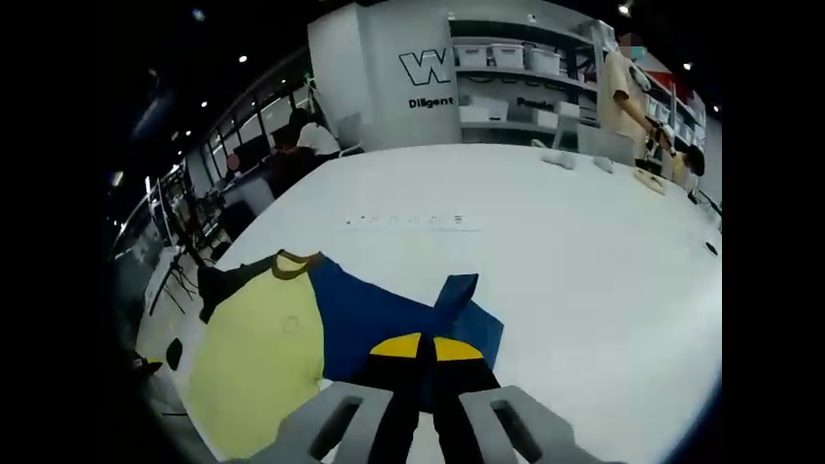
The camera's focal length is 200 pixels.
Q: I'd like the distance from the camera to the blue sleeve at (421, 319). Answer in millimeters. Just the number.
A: 231
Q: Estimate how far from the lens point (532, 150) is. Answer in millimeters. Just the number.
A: 689
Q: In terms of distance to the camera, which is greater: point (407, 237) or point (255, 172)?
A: point (255, 172)
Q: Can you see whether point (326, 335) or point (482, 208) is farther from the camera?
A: point (482, 208)
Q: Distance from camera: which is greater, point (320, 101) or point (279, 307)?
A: point (320, 101)
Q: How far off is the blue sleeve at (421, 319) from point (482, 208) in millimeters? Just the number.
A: 262
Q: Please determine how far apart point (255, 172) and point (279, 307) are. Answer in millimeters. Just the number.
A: 2395
